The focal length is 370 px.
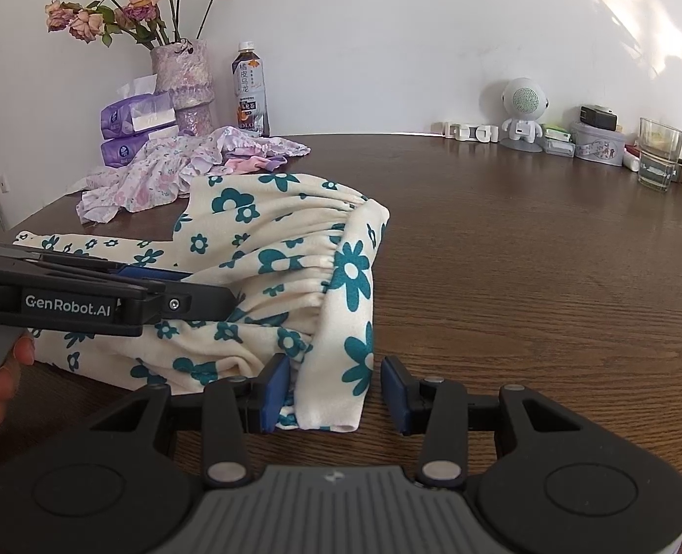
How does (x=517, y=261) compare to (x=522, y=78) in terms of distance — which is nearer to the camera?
(x=517, y=261)

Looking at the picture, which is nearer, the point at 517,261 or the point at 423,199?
the point at 517,261

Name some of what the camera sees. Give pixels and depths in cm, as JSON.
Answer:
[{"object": "bottle", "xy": [250, 90], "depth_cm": 64.0}]

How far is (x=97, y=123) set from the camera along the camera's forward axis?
32.13 inches

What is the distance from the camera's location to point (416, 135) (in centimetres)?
65.7

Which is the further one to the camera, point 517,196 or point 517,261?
point 517,196

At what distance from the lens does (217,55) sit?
2.150ft

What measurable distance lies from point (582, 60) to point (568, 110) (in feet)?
0.37

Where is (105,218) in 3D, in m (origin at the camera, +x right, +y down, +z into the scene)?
(-0.289, -0.071, 0.382)

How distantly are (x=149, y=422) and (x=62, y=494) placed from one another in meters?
0.03

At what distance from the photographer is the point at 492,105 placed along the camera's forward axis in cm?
60.4

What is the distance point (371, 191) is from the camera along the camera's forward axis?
15.58 inches

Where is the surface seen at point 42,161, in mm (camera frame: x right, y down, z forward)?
(-1063, -412, 944)

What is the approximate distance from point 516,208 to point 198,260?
0.997 ft

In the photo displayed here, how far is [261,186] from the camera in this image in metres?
0.24

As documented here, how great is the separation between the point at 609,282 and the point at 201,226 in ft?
0.98

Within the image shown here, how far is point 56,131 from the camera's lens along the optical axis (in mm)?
859

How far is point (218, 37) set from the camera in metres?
0.63
